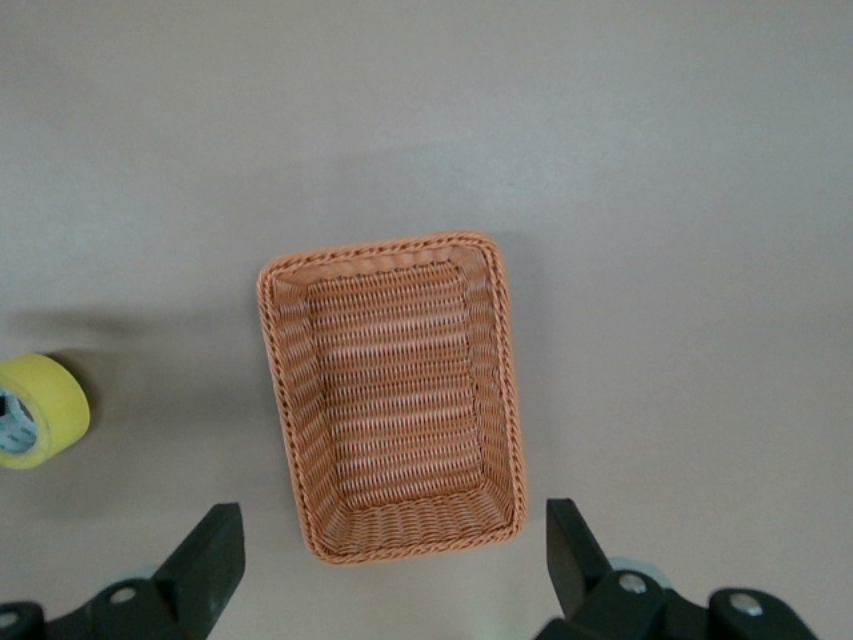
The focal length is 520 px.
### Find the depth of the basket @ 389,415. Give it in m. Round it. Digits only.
0.59

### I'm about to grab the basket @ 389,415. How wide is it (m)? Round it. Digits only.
0.24

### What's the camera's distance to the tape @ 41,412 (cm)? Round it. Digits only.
51

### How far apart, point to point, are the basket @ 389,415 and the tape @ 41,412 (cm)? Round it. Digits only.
35

